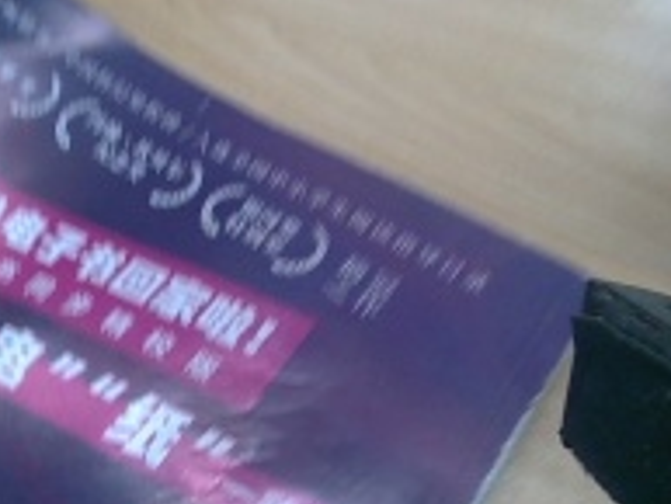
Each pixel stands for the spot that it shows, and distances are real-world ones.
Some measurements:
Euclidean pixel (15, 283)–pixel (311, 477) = 0.072 meters.
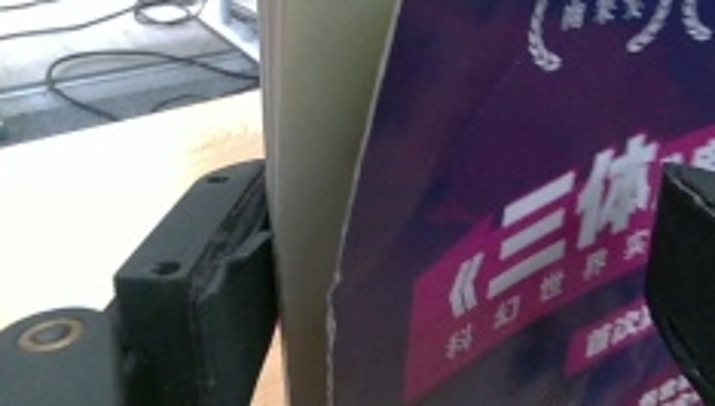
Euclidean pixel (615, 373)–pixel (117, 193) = 0.339 meters.
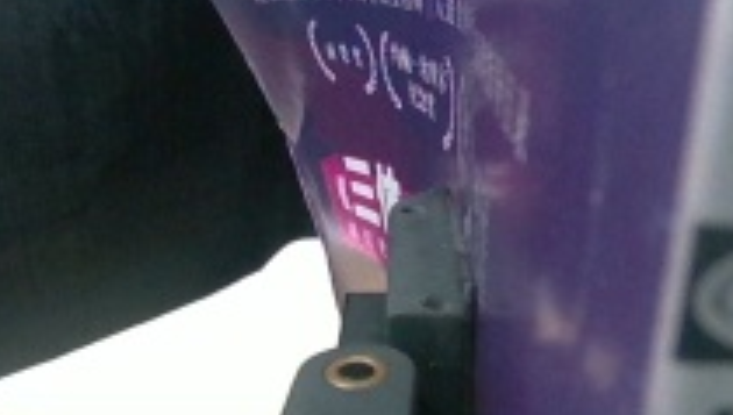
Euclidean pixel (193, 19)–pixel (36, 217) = 0.439 meters.
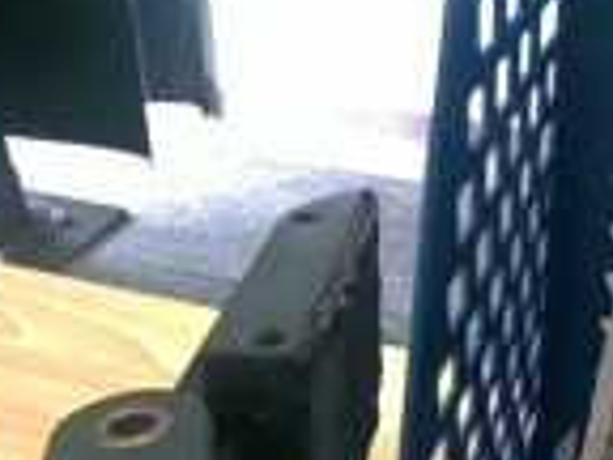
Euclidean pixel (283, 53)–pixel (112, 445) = 1.931 meters.
